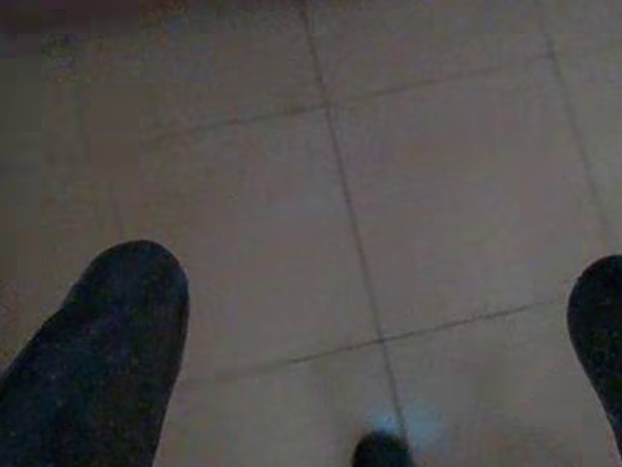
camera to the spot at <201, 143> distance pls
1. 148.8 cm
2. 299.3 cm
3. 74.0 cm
3.
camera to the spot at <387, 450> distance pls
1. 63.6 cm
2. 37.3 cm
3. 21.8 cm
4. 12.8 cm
1.
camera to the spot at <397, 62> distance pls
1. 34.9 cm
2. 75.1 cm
2.
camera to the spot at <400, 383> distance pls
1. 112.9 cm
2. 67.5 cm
2.
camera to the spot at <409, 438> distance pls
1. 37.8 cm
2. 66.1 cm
2.
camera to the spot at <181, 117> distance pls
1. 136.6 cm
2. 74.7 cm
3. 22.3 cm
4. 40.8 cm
2.
